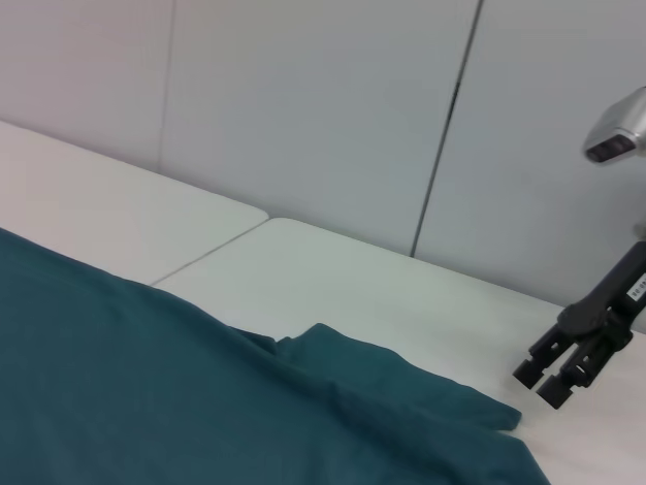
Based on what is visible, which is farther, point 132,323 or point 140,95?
point 140,95

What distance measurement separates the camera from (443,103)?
2.451ft

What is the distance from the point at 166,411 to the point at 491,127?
19.57 inches

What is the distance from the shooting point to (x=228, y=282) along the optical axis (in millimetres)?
639

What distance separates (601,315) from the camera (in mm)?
475

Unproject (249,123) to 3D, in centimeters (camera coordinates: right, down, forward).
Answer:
(-9.9, -16.0, 84.5)

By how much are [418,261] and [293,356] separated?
321 millimetres

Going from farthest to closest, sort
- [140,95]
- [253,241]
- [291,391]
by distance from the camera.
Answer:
[140,95], [253,241], [291,391]

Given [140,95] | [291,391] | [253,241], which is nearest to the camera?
[291,391]

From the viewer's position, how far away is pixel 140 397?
0.438 meters

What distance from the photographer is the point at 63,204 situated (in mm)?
736

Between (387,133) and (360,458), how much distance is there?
1.508 ft

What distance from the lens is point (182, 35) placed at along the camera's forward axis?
841mm

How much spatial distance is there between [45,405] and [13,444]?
0.039 meters

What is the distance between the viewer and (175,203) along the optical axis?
81.5cm

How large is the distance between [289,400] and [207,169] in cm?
49.8

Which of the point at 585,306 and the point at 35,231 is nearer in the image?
the point at 585,306

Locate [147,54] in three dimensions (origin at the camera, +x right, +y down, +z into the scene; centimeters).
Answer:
(-24.1, -25.8, 86.7)

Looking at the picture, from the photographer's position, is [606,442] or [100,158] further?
[100,158]

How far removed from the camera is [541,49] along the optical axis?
2.277ft

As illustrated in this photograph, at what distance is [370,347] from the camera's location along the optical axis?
22.03 inches

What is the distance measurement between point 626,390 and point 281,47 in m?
0.549

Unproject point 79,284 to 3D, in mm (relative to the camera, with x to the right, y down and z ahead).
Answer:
(-218, 38, 564)
